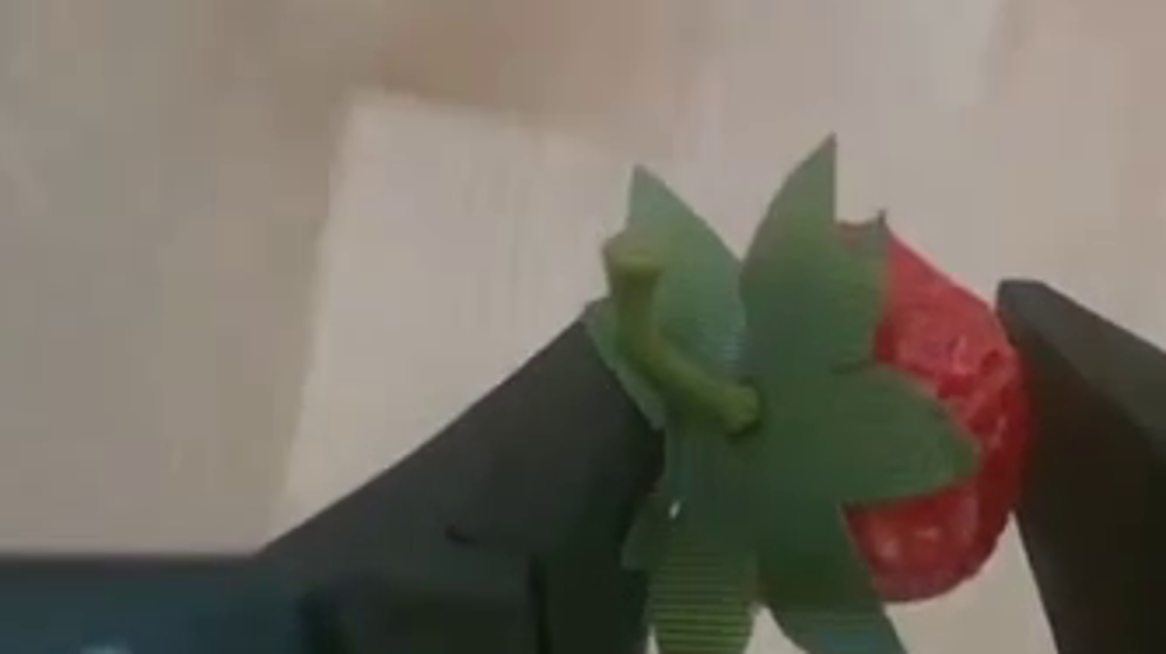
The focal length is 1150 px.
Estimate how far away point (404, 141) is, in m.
0.169
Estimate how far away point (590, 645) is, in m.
0.082
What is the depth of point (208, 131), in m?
0.163
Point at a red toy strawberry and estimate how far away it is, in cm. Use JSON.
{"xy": [915, 463], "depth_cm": 8.4}
